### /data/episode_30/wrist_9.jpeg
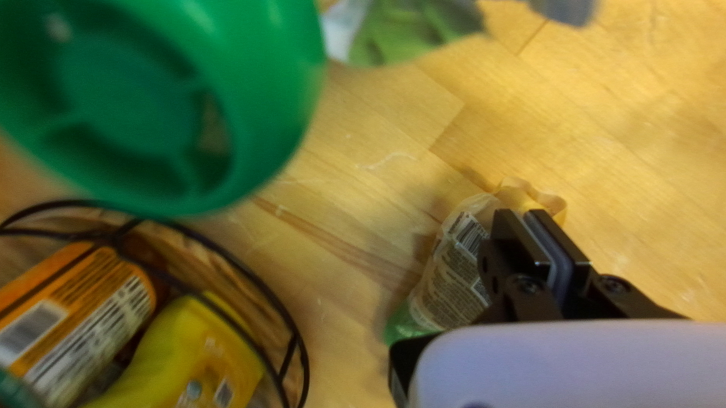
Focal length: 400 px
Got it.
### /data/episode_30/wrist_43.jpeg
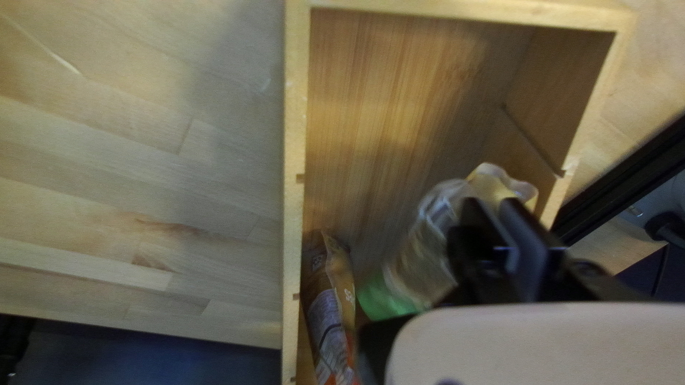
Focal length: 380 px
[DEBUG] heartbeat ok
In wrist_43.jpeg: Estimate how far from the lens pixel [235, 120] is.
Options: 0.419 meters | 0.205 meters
0.205 meters
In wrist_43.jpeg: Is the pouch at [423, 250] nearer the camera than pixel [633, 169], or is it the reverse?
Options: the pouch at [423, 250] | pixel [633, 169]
the pouch at [423, 250]
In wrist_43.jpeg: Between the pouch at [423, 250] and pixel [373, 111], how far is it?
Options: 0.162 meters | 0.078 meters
0.078 meters
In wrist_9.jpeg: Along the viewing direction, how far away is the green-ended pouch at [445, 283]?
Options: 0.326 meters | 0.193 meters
0.193 meters
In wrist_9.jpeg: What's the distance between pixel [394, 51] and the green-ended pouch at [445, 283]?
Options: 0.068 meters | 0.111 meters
0.111 meters
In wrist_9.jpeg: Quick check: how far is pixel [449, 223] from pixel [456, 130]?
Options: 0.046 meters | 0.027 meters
0.046 meters
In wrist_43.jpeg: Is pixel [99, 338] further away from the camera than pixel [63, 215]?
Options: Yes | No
Yes
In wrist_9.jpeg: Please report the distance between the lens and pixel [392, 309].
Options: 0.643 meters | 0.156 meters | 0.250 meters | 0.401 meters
0.250 meters
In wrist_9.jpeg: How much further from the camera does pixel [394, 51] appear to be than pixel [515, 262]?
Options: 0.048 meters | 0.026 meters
0.048 meters
